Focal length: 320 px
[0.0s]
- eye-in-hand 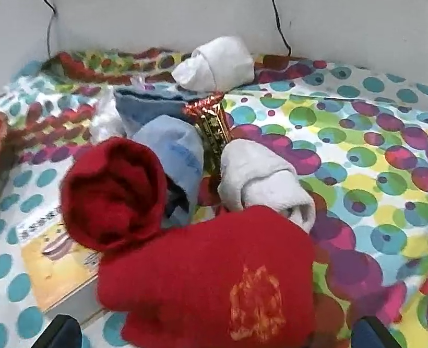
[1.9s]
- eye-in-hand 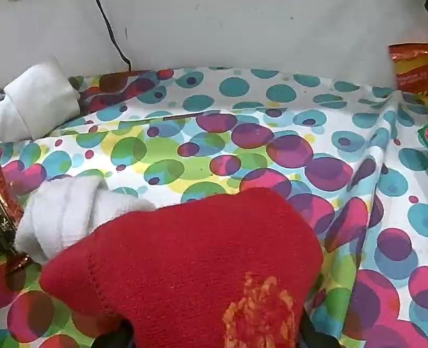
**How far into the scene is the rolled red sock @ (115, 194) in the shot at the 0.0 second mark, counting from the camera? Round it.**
6 inches

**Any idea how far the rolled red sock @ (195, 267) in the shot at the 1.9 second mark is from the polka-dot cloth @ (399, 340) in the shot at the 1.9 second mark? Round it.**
4 inches

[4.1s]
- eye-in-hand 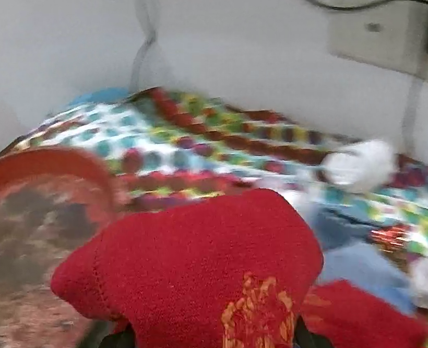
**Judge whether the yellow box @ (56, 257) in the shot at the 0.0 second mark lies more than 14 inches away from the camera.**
No

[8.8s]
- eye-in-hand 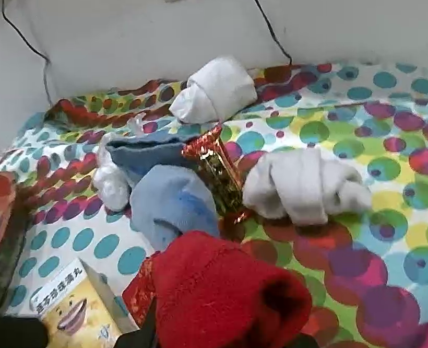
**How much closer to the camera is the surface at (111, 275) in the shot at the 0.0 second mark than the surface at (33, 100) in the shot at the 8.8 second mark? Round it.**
16 inches

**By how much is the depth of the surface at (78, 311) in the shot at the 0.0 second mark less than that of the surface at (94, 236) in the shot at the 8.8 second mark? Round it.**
4 inches

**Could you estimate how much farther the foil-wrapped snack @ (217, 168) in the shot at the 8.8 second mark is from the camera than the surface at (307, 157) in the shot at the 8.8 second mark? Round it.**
1 inch

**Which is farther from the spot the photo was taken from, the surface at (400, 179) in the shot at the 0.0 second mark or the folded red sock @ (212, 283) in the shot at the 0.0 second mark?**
The surface at (400, 179) in the shot at the 0.0 second mark

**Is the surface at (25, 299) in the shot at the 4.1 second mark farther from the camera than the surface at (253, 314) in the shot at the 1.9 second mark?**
Yes

